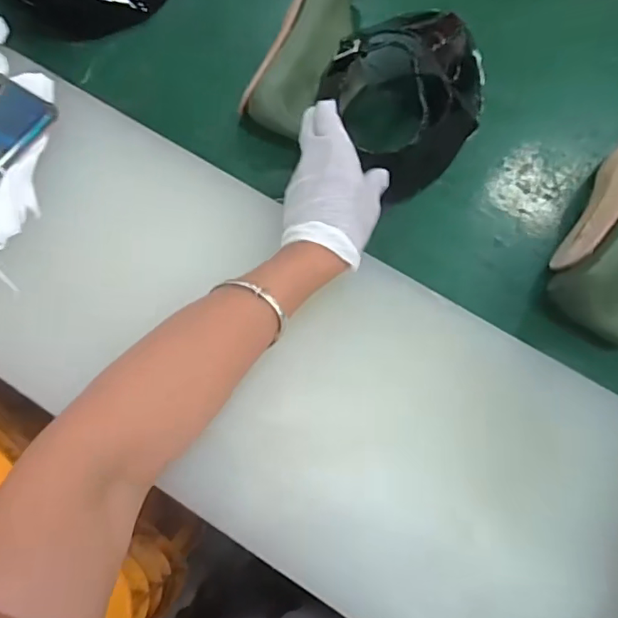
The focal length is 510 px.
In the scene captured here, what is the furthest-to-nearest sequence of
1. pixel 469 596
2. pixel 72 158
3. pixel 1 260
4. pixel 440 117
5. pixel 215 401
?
pixel 440 117, pixel 72 158, pixel 1 260, pixel 469 596, pixel 215 401

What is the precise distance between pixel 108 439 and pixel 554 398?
319 millimetres

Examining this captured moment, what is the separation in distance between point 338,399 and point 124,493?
175mm

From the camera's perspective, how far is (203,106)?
531mm

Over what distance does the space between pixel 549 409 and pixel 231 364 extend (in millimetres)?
244

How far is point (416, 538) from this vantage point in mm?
359

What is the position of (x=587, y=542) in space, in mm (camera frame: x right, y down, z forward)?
(191, 163, 366)

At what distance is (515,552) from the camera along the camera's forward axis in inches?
14.28

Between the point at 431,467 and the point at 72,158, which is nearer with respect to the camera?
the point at 431,467

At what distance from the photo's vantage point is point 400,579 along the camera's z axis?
0.347m

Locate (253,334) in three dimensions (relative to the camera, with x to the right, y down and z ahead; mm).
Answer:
(-36, 17, 323)

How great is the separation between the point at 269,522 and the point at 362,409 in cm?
10.5

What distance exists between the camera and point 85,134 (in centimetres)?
43.2

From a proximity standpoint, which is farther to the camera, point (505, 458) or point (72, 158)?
point (72, 158)

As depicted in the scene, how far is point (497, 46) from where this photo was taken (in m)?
0.659

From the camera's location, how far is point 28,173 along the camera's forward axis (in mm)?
410

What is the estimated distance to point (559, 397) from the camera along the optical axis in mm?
397

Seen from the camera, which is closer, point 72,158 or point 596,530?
point 596,530

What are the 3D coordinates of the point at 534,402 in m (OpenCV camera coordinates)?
(0.166, 0.071, 0.396)

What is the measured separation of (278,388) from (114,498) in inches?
6.05

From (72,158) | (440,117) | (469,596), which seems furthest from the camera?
(440,117)

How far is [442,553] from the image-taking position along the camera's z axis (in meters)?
0.357

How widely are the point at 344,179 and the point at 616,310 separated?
0.884 ft
